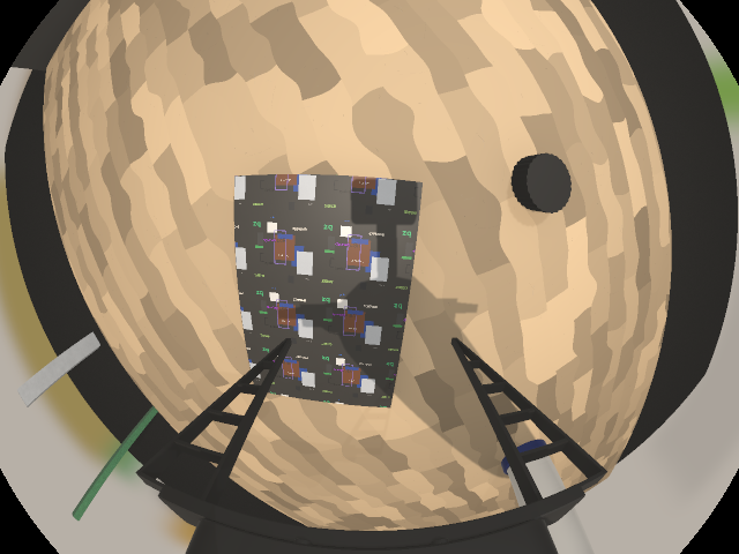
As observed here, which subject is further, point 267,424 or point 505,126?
point 267,424

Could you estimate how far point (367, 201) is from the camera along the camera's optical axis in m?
0.194

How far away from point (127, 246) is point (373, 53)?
0.355 meters

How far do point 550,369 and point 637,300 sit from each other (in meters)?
0.182

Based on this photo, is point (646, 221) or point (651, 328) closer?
point (646, 221)

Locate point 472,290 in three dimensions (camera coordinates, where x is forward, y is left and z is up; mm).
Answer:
(232, -98, -13)

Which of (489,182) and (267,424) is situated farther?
(267,424)

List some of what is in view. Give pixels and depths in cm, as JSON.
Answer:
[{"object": "book", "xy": [326, 281], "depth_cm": 21.5}, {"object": "cap", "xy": [542, 182], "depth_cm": 17.1}]

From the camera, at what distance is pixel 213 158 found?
0.198 m

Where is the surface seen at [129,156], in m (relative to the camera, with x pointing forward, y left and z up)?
(0.192, 0.289, 0.146)

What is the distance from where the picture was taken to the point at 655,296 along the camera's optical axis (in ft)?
0.742

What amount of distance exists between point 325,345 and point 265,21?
1.097ft

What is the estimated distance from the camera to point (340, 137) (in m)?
0.193

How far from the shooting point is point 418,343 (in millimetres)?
251

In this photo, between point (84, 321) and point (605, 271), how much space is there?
292.4cm

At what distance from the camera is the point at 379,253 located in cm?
20.6

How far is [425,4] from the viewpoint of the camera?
143 millimetres

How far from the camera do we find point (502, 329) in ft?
0.801
